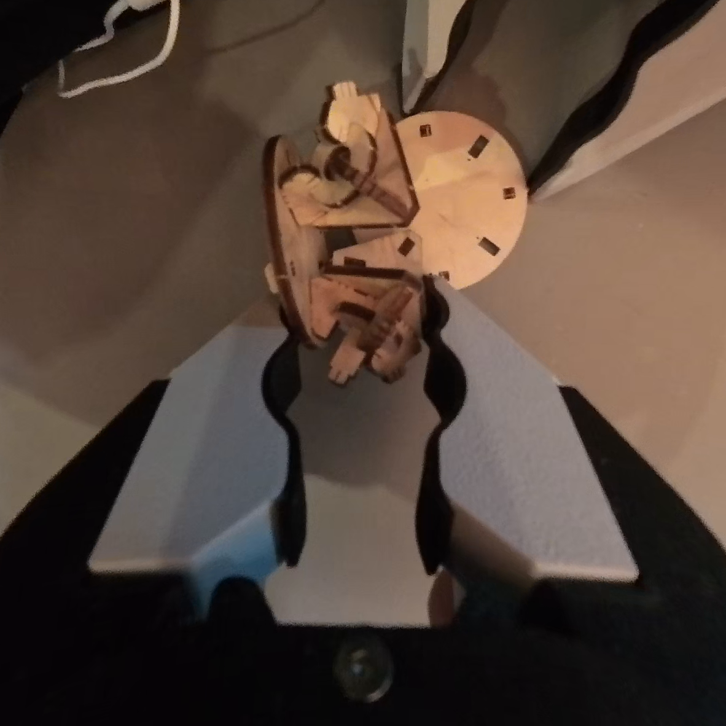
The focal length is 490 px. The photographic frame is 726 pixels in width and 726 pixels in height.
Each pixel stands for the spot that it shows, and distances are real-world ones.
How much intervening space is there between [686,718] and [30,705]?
65mm

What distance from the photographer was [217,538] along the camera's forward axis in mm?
68

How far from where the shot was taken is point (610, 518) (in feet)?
0.232

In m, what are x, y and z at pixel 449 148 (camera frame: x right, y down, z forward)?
(0.026, -0.064, 0.141)

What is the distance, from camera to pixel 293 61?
5.76 inches

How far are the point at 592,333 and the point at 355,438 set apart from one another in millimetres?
87

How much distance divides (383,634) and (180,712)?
0.021 metres

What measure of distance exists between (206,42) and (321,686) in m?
0.171

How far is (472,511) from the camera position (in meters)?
0.071

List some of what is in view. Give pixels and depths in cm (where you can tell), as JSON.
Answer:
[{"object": "small wooden assembly", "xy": [338, 246]}, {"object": "grey table", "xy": [96, 246], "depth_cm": 17.5}]

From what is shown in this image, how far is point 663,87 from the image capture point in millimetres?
100

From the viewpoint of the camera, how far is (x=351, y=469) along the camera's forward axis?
184mm

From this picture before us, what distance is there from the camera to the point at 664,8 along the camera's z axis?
0.098 meters

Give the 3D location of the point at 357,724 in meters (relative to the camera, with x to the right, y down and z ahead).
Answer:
(0.000, 0.033, 0.049)

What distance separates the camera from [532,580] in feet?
0.213
